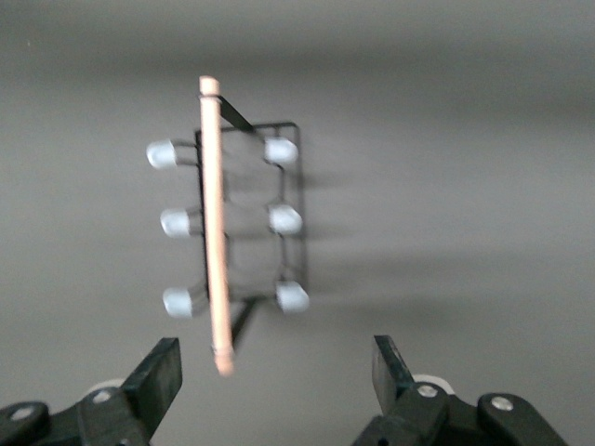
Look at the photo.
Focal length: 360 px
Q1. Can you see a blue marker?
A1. nope

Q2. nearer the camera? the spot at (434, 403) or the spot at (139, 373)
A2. spot at (434, 403)

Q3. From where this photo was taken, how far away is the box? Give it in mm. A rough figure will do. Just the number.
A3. not in the image

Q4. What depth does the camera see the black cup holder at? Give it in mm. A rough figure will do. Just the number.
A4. 476

